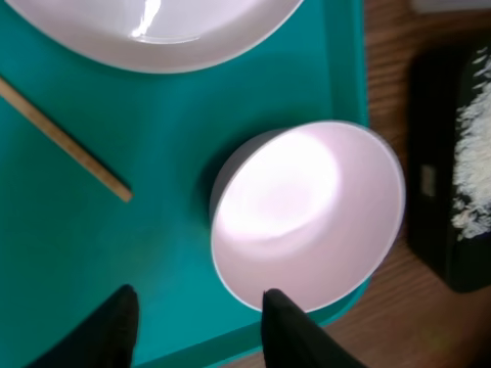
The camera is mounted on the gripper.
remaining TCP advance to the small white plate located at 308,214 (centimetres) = 13.1
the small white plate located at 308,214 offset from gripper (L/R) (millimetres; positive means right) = 76
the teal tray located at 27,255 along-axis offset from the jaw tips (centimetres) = 9.6
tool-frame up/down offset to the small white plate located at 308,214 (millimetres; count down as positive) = 49
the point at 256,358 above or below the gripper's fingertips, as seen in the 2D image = below
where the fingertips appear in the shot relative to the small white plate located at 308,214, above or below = below
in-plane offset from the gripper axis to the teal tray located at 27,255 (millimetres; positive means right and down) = (-109, 58)
